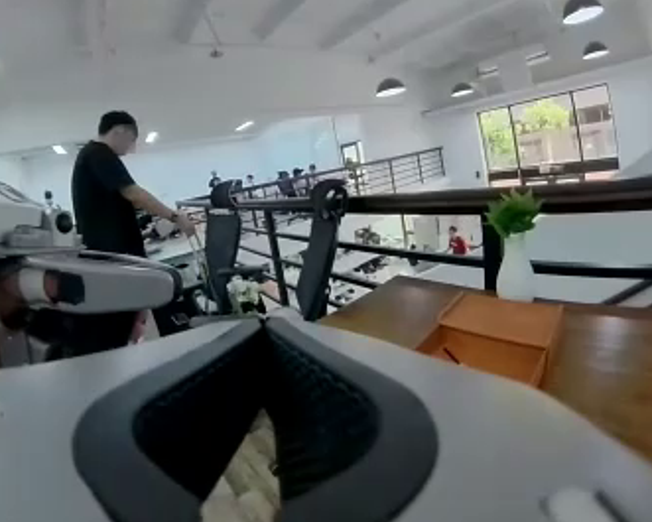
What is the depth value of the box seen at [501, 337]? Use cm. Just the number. 61.2
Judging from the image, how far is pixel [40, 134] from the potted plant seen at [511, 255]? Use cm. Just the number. 574.8
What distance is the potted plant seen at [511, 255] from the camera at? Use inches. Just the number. 30.5
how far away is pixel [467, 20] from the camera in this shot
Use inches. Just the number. 167.9
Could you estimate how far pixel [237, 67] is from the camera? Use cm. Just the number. 442.0
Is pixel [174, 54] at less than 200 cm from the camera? No
